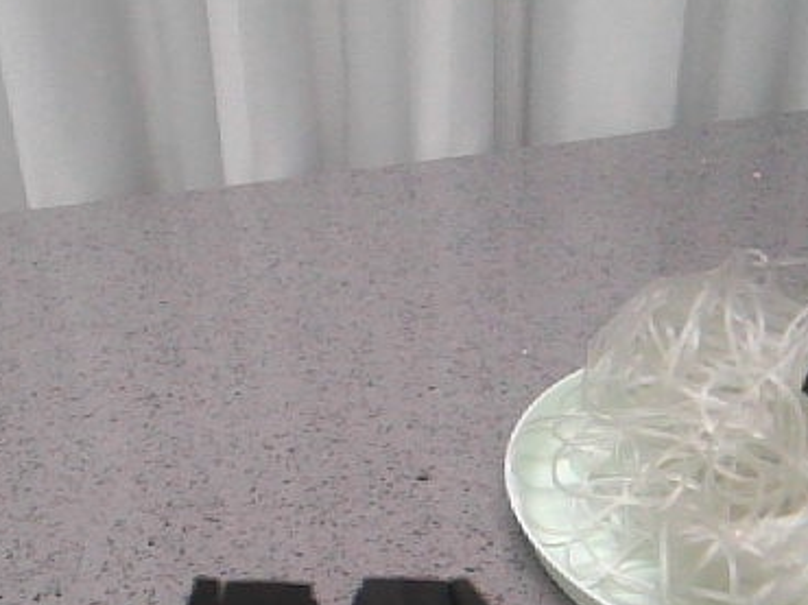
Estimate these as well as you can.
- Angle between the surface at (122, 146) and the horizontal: 87 deg
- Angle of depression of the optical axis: 27 deg
